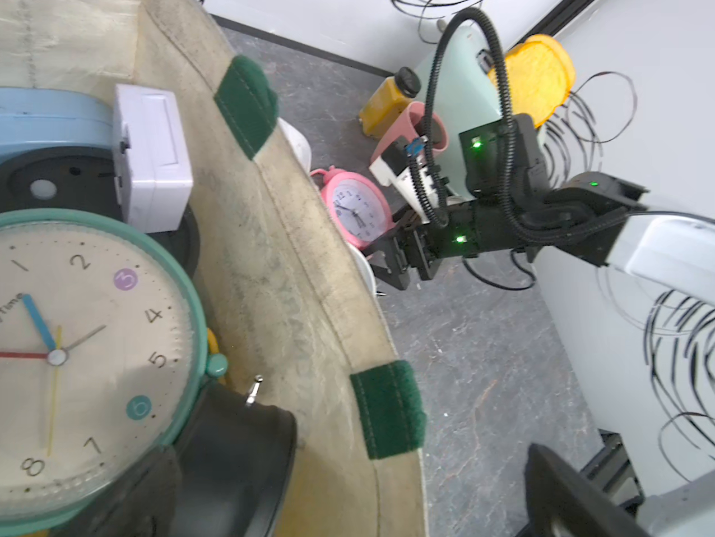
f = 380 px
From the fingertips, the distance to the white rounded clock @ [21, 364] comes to 152mm.
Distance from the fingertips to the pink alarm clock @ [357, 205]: 393mm.
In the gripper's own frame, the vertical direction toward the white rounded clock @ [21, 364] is down.
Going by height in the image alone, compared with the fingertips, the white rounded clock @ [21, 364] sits higher.
